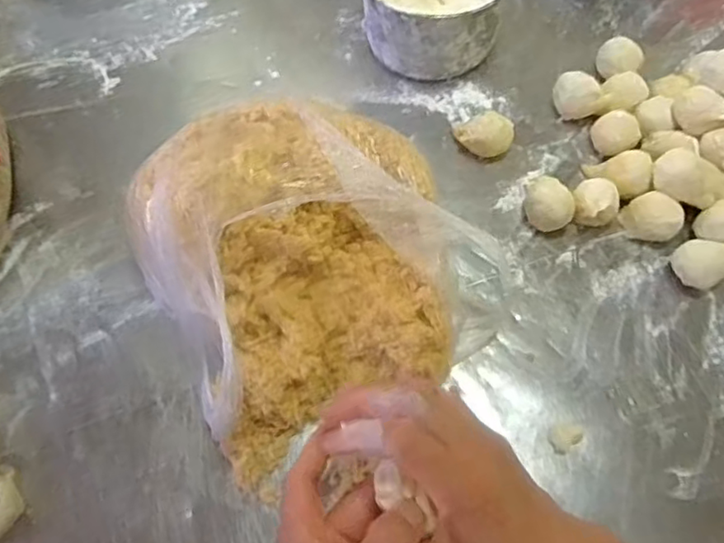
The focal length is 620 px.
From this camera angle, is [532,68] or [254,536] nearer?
[254,536]

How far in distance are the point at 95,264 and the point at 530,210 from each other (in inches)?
15.09

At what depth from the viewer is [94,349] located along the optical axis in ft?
1.678

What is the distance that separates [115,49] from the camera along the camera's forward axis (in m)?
0.654

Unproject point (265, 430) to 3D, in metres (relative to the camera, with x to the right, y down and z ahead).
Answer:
(-0.073, 0.120, 0.473)

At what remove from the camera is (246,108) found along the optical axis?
497 millimetres

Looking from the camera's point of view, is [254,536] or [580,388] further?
[580,388]

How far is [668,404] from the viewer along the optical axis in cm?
48.4

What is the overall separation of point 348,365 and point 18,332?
0.277 meters

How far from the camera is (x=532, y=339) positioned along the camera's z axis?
1.687 feet

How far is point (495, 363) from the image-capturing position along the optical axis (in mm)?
505

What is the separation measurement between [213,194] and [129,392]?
181 millimetres

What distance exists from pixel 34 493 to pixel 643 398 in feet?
1.532

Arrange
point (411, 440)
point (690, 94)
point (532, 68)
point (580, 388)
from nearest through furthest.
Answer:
point (411, 440) < point (580, 388) < point (690, 94) < point (532, 68)

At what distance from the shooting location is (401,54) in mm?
605

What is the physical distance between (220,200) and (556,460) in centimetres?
31.2

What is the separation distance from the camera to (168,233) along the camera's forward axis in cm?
43.1

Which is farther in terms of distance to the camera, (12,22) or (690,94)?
(12,22)

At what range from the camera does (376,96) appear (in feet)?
2.059

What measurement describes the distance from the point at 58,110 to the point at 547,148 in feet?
1.577

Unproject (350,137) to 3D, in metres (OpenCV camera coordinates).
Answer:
(-0.009, -0.104, 0.485)

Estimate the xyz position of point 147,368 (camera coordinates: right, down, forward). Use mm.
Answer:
(-174, 78, 504)

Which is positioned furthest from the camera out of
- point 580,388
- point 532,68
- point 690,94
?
point 532,68
